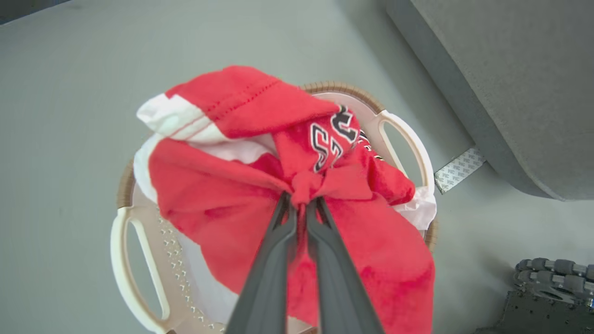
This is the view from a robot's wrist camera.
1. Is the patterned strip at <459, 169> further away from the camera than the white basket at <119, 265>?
yep
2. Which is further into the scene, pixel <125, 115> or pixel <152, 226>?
Pixel <125, 115> is more distant.
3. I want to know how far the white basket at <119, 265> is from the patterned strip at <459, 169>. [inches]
Just about 21.0 inches.
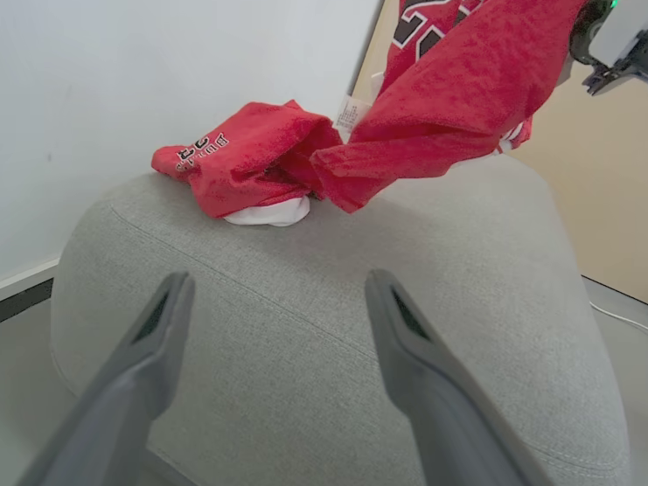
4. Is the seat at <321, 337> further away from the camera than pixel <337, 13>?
nope
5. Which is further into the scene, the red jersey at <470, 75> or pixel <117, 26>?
Pixel <117, 26> is more distant.
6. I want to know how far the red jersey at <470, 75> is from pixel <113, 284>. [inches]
Just about 13.2 inches.
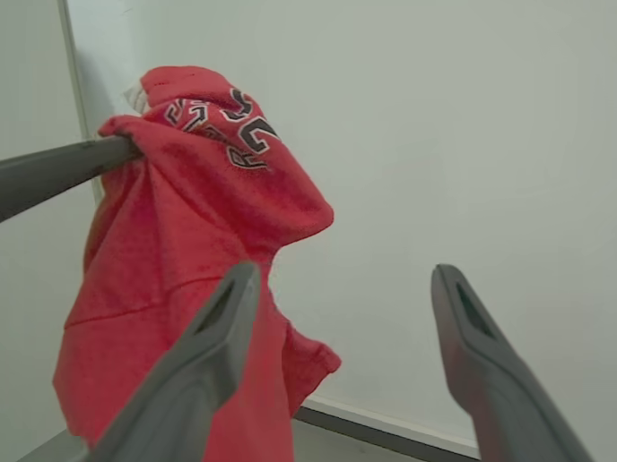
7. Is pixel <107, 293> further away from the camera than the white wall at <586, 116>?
nope
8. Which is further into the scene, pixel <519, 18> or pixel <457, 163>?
Pixel <457, 163> is more distant.
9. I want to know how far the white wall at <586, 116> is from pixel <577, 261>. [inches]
Just about 7.4 inches.
